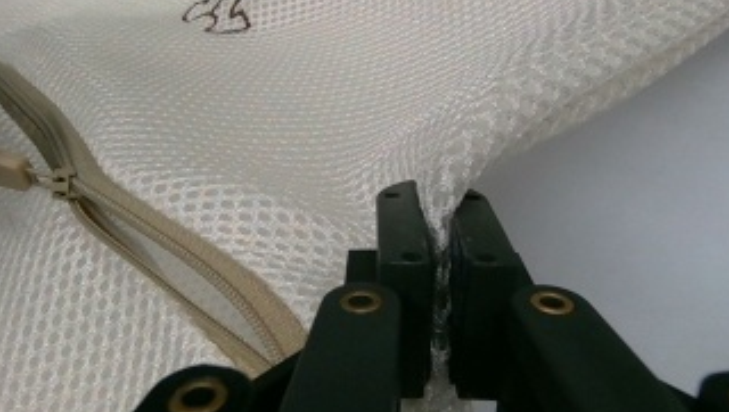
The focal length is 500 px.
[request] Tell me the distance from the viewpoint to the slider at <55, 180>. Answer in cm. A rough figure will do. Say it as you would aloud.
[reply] Thirteen centimetres
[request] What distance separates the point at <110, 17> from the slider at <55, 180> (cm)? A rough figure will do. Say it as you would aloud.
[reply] Thirteen centimetres
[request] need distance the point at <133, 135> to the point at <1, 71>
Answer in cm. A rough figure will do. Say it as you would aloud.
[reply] Eight centimetres
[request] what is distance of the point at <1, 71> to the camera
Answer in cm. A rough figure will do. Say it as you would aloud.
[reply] Eighteen centimetres
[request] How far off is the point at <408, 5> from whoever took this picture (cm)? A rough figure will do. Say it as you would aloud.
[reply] Nineteen centimetres
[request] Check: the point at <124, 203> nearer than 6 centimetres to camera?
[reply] No
